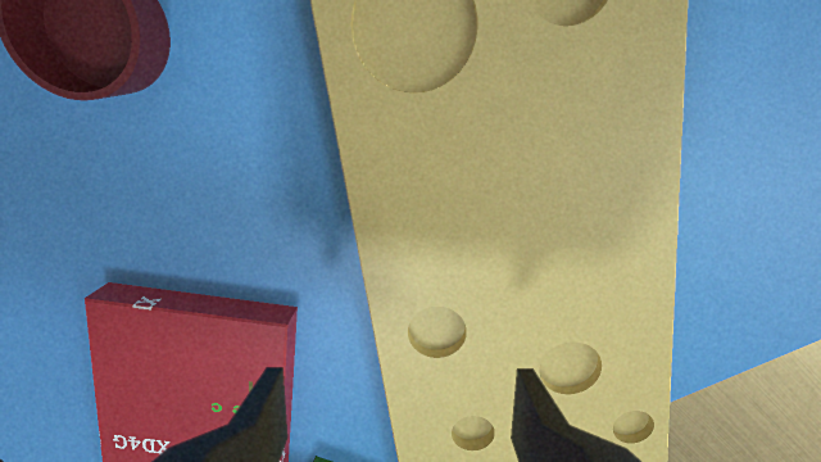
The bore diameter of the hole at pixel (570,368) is 2 cm.
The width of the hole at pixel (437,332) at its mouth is 2 cm.
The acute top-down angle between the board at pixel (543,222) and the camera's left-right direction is 82 degrees.
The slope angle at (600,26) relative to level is 0 degrees.
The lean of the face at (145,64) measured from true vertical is 3 degrees.
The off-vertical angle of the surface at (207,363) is 90 degrees.
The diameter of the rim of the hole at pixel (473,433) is 2 cm.
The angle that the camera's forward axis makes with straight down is 19 degrees.
